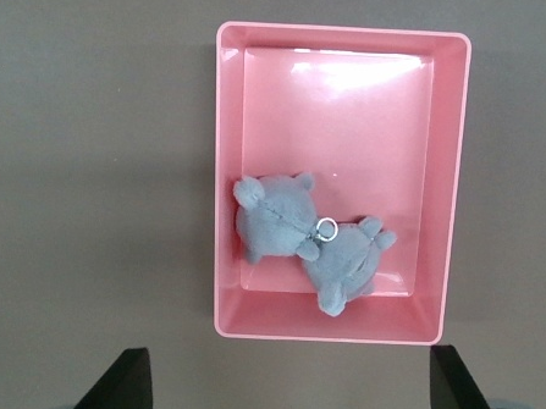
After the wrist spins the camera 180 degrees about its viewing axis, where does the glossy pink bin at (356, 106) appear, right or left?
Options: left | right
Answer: left
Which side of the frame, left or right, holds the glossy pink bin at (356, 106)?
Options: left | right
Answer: right
